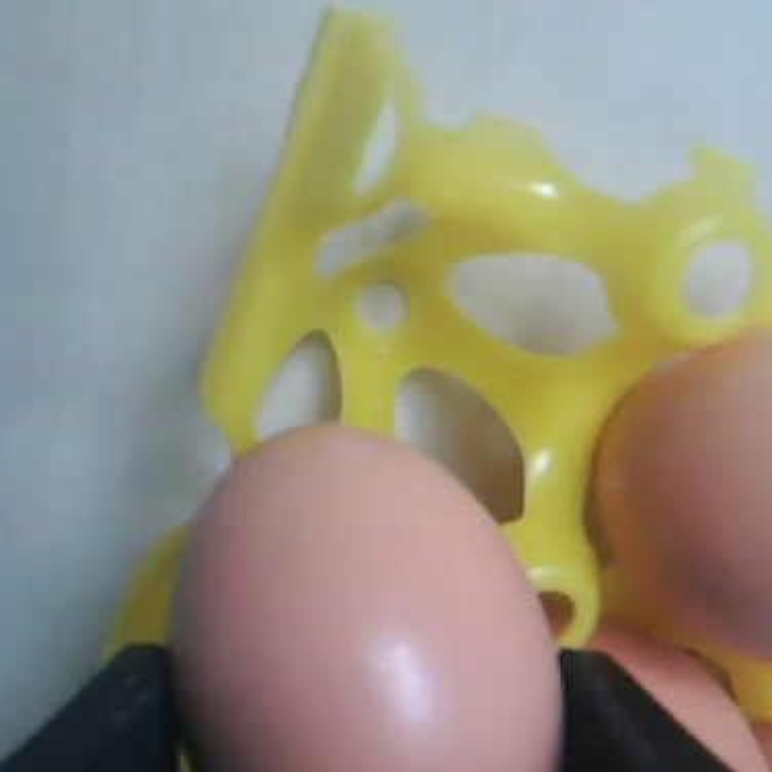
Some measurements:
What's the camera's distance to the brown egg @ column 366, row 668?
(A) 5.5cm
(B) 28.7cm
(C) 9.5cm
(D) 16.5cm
C
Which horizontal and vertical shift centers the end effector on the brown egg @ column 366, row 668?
Left 0.0cm; up 2.0cm.
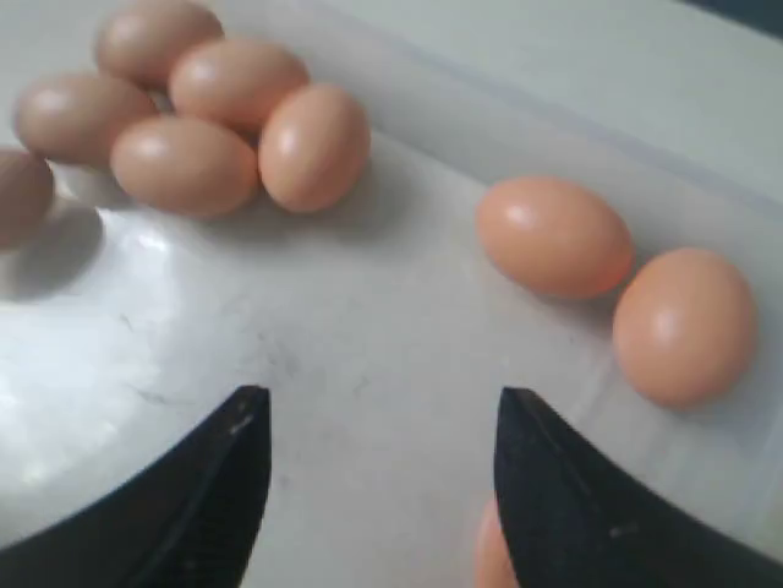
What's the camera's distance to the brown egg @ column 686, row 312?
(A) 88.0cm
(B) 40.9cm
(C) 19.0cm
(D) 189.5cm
C
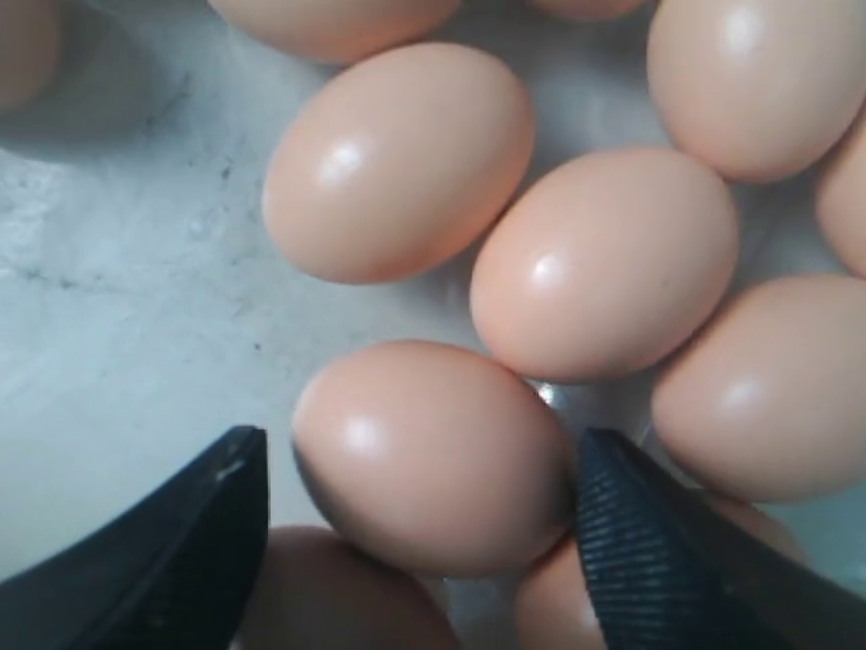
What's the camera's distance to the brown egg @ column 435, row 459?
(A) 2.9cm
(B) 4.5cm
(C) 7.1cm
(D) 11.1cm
D
